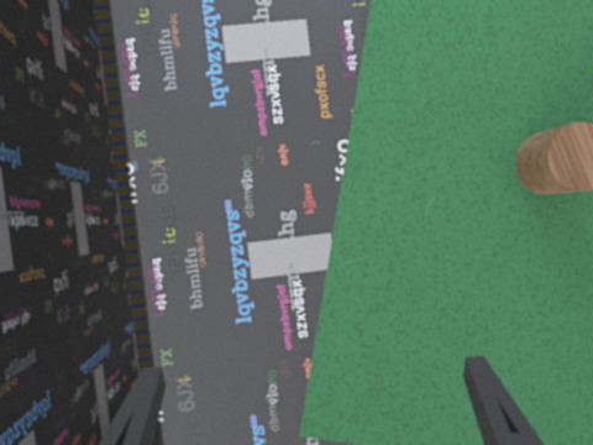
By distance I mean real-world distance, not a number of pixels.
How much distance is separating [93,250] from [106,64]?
464mm

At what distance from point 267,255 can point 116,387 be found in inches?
30.29

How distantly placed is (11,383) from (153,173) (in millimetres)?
374

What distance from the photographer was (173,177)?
16.11 inches

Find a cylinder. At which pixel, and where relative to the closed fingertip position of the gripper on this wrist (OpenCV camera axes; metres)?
(565,160), offset (0.179, -0.078, 0.249)

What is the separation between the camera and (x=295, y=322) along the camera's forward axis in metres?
0.417

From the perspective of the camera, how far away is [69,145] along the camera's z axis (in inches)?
37.24

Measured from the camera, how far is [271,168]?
41.5 cm

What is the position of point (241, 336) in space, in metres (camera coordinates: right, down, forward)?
(-0.040, 0.083, 0.414)

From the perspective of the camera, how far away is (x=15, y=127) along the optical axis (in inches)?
28.58

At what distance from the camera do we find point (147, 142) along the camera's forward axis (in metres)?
0.408

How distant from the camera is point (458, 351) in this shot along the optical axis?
0.427m

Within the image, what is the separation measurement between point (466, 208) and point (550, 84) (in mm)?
116

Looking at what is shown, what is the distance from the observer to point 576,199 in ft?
1.423

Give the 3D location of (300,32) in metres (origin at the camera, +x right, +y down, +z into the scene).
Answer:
(0.003, -0.139, 0.416)
